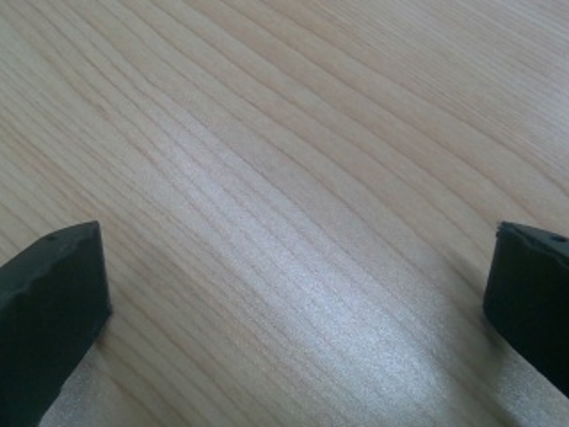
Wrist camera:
closer: the point at <120, 235> or the point at <84, 88>: point at <120, 235>
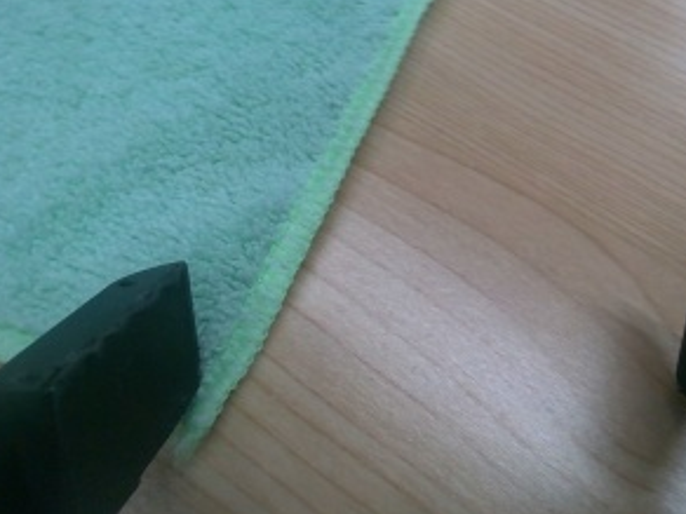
closer: the point at <520, 261> or the point at <480, 59>: point at <520, 261>
